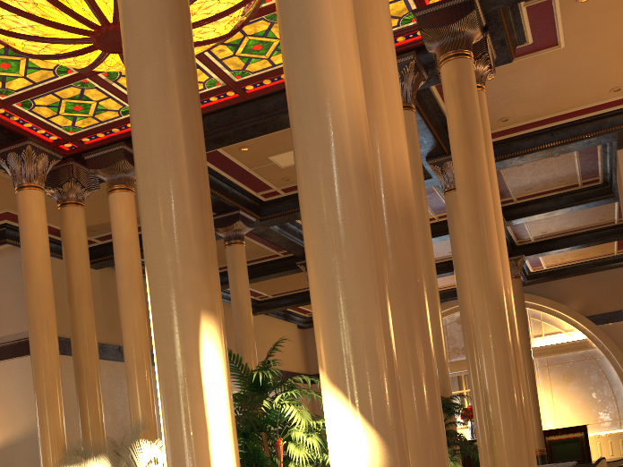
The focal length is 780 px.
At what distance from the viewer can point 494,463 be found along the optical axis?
24.7 feet

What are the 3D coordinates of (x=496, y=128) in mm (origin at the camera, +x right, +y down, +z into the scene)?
(2888, -1605, 12823)

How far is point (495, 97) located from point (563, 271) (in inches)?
518

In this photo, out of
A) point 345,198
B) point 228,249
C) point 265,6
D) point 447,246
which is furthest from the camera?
point 447,246

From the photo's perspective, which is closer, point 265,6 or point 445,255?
point 265,6

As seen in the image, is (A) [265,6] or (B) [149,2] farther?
(A) [265,6]

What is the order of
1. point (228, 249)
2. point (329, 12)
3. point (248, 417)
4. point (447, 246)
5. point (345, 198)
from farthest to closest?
point (447, 246) > point (228, 249) > point (248, 417) > point (329, 12) > point (345, 198)

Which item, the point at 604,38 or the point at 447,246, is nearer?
the point at 604,38

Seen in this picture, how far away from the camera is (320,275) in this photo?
340cm

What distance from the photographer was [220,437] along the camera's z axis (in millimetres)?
3487

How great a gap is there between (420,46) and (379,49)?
5681mm

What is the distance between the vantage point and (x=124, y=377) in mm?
16310

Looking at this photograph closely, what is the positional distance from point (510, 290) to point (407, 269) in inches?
192

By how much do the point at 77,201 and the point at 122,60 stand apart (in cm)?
334

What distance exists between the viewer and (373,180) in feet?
11.7

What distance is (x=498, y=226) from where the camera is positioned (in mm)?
8883

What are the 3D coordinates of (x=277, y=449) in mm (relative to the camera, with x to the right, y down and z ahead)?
(-168, 1161, 4102)

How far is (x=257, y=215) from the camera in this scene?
14.6m

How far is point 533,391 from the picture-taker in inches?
757

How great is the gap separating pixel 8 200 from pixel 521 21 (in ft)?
27.0

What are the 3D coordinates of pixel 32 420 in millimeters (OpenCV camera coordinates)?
(-5071, 3377, 13955)

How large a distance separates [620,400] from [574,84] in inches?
558

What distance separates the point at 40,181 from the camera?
1050 cm
